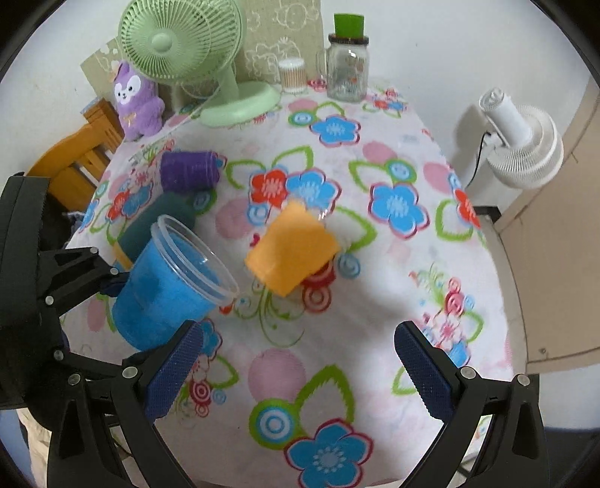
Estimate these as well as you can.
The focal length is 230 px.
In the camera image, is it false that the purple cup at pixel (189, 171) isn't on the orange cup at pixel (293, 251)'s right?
no
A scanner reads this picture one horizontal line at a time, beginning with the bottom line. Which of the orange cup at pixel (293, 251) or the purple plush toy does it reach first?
the orange cup
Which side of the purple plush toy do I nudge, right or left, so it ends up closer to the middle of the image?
left
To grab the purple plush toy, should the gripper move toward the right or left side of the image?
left
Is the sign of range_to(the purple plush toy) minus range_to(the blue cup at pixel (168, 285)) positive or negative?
positive
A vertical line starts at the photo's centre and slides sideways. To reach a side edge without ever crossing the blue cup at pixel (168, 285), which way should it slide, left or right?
right
